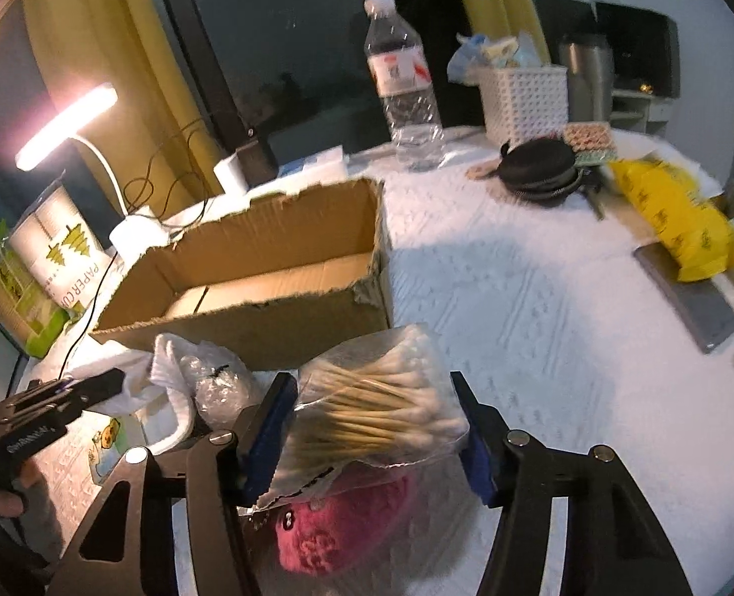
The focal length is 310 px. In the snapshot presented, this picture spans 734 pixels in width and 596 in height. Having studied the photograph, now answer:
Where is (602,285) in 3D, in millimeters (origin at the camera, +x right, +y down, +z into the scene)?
(167, -8, 171)

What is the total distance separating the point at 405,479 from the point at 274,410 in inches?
2.56

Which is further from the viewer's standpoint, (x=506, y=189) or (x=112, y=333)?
(x=506, y=189)

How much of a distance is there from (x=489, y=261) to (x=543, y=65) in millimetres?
301

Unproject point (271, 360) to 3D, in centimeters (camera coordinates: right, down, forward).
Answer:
(-5.8, 3.8, 17.8)

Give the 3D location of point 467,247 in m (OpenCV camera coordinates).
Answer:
(0.080, -0.040, 0.234)

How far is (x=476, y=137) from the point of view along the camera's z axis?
0.390 meters

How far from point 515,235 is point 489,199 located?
63 millimetres

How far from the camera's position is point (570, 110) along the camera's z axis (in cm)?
28.7

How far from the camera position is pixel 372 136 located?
80.1 centimetres

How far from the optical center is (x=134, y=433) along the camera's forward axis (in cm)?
17.0

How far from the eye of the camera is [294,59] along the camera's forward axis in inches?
24.20

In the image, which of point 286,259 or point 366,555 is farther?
point 286,259

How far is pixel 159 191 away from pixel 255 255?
18.00 inches

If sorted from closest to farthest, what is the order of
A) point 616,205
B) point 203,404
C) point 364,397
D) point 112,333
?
point 364,397
point 203,404
point 112,333
point 616,205

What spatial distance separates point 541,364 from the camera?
153 mm

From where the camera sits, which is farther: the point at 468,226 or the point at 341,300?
the point at 468,226

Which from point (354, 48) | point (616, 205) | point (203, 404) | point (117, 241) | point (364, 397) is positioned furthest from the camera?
point (354, 48)

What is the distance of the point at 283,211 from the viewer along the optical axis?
240 mm

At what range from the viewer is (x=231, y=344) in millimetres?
167

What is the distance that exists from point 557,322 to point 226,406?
0.192m

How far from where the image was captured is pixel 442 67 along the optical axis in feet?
1.866

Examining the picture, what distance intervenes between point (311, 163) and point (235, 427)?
39.3 cm
